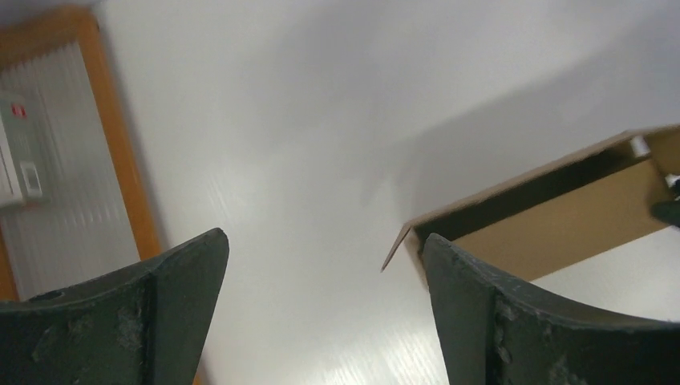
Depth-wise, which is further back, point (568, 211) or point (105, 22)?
point (105, 22)
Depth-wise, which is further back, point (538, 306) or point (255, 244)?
point (255, 244)
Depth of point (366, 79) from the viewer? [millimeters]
350
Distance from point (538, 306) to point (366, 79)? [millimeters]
311
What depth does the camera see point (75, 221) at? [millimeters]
371
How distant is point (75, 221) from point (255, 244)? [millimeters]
201
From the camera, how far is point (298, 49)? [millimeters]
359
